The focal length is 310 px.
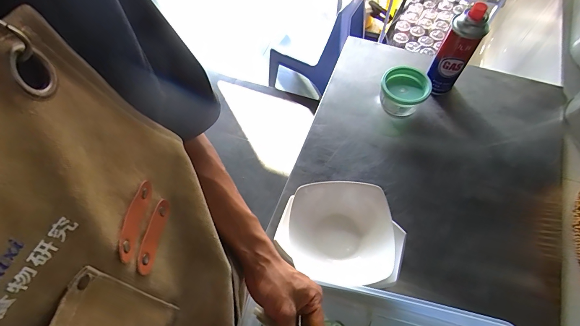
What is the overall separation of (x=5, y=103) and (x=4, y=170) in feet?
0.104

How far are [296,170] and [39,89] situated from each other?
49.8 centimetres

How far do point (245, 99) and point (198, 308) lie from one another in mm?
1662

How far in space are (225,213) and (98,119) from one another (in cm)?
21.0

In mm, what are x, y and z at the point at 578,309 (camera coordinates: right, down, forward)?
(480, 243, 505)

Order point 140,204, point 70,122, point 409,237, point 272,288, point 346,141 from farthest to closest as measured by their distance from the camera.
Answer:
point 346,141, point 409,237, point 272,288, point 140,204, point 70,122

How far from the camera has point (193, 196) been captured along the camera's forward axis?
0.983 feet

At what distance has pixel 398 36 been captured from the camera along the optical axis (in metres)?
1.365

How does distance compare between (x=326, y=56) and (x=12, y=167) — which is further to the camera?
(x=326, y=56)

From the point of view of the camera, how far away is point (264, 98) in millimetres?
1809

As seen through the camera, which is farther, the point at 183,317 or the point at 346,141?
the point at 346,141

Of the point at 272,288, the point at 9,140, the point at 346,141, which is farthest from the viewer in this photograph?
the point at 346,141

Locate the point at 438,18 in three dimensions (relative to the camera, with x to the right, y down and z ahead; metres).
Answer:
(0.699, -0.679, 1.447)

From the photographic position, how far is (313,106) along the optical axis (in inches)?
68.25

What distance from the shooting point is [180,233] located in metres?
0.288

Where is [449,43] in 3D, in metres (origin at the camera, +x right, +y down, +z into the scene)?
(0.319, -0.240, 0.613)

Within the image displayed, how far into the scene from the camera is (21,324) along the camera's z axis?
170 mm

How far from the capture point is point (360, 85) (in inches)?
28.56

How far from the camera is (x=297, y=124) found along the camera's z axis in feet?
5.968

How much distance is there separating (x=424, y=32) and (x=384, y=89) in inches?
36.62

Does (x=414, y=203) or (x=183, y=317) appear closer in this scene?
(x=183, y=317)

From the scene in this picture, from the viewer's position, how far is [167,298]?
0.274 metres
